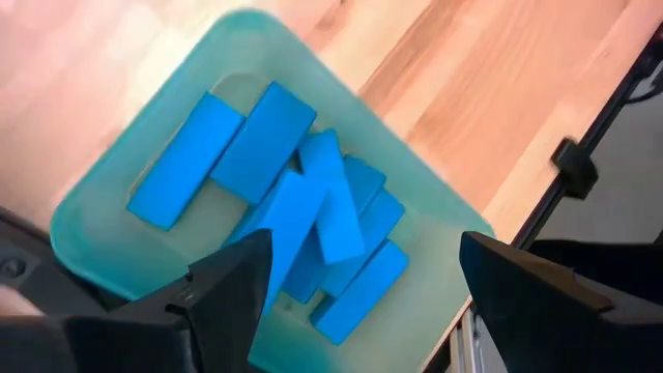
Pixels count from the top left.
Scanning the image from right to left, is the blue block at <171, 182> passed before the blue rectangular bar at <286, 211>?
no
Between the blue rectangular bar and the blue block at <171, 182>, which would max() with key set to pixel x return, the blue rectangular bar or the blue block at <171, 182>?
the blue rectangular bar
